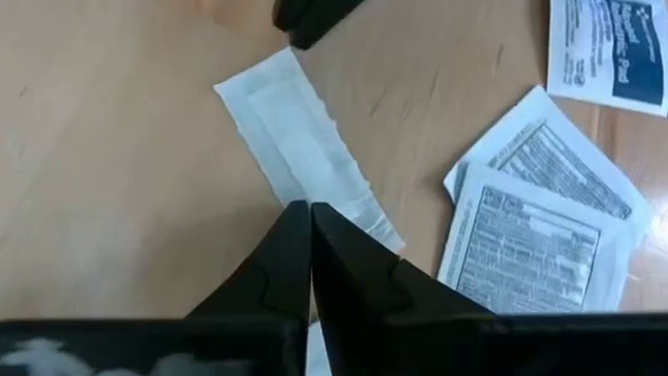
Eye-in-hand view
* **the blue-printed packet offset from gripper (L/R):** 0.098 m right
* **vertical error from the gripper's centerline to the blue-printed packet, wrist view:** 0.035 m up
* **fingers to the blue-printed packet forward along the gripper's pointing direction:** 0.046 m
